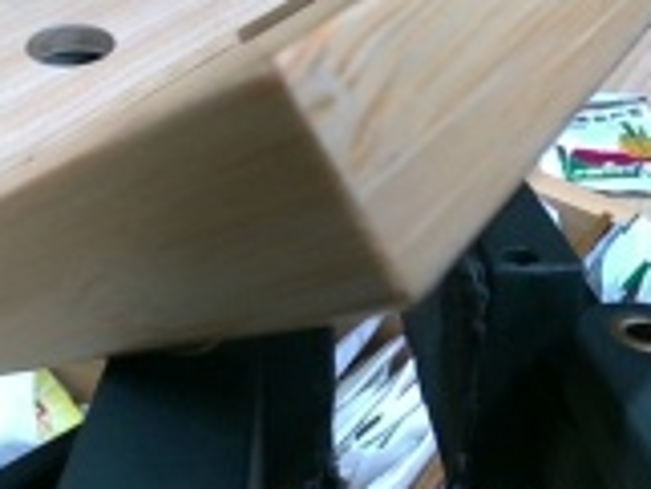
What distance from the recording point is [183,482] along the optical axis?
0.202 feet

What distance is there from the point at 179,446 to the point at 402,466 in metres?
0.153

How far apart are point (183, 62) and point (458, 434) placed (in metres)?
0.425

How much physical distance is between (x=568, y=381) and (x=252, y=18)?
0.475m

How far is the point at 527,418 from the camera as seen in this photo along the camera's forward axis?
8.5cm

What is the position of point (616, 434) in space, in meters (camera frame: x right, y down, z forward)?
(0.023, 0.015, 0.069)

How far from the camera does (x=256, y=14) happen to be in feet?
1.748

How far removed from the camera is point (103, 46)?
1.618ft

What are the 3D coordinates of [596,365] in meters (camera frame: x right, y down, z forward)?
(0.023, 0.010, 0.074)

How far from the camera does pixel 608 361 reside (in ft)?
0.243

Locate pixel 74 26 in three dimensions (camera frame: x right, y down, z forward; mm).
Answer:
(-148, -129, 510)

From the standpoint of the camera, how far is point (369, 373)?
235mm

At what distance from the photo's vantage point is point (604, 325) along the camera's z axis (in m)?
0.079

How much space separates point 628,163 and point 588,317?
1.262 ft

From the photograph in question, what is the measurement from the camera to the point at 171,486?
61 millimetres

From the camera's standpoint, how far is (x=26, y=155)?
16.21 inches

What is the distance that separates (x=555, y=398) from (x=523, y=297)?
0.012 metres
